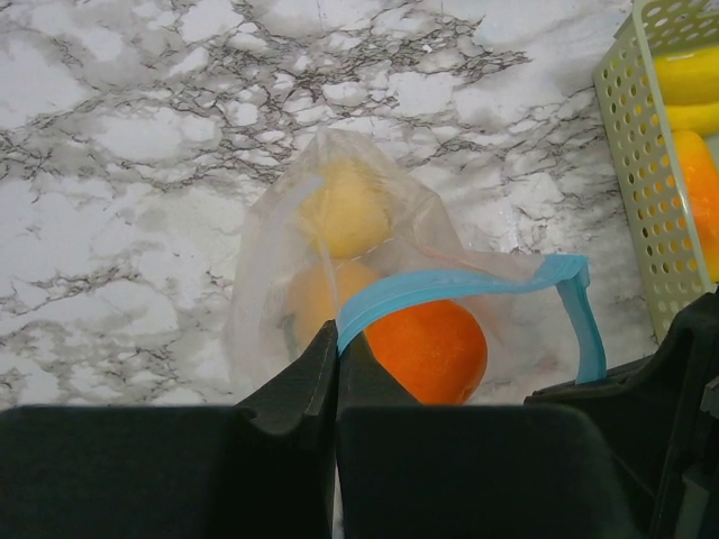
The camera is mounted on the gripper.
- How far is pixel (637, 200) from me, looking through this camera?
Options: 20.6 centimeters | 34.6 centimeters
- 34.6 centimeters
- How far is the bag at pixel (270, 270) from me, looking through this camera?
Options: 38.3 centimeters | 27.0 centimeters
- 38.3 centimeters
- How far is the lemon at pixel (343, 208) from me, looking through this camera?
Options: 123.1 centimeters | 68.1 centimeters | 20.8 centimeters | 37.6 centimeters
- 37.6 centimeters
